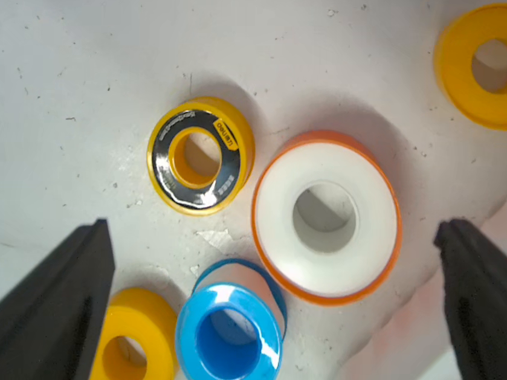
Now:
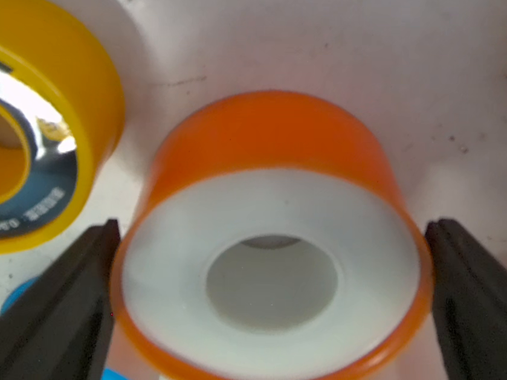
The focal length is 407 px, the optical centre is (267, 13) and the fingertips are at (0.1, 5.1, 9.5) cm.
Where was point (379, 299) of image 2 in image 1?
[379, 226]
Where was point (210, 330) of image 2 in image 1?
[297, 251]
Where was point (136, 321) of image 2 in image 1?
[261, 245]
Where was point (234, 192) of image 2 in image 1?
[302, 157]
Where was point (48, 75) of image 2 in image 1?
[230, 118]
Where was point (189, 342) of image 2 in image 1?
[286, 259]
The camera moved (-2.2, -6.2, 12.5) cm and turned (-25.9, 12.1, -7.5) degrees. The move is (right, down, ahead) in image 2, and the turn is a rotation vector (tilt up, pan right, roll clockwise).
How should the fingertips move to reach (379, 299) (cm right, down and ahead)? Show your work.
Match in image 1: (379, 226)
Lens distortion: small
Corrected for the turn = (379, 226) rotated by (25.9, -12.1, 7.5) degrees = (268, 28)
Disparity in y = 28 - 299 = -271 px
Pixels from centre = 28 - 13 = 15 px
Depth = (focal length · move down - pixels from centre · move ahead) / disparity = (407 · (-6.2) - 15 · 12.5) / (-271) = (-2523.4 - 187.5) / (-271) = -2710.9 / (-271) = 10.0 cm
Right of the camera ≈ 2.8 cm
Down from the camera ≈ 6.6 cm
From the fingertips = (right, down, depth) - fingertips = (2.8, 6.6, 10.0) - (0.1, 5.1, 9.5) = (2.7, 1.5, 0.5) cm
Would the fingertips close on that exact spot? maybe
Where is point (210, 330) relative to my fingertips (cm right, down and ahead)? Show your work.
Match in image 1: (297, 251)
Lens distortion: small
Corrected for the turn = (297, 251) rotated by (25.9, -12.1, 7.5) degrees = (195, 42)
Disparity in y = 42 - 330 = -288 px
Pixels from centre = 42 - 13 = 29 px
Depth = (focal length · move down - pixels from centre · move ahead) / disparity = (407 · (-6.2) - 29 · 12.5) / (-288) = (-2523.4 - 362.5) / (-288) = -2885.9 / (-288) = 10.0 cm
Right of the camera ≈ -1.4 cm
Down from the camera ≈ 7.3 cm
From the fingertips = (right, down, depth) - fingertips = (-1.4, 7.3, 10.0) - (0.1, 5.1, 9.5) = (-1.5, 2.2, 0.5) cm
Would the fingertips close on that exact spot? no
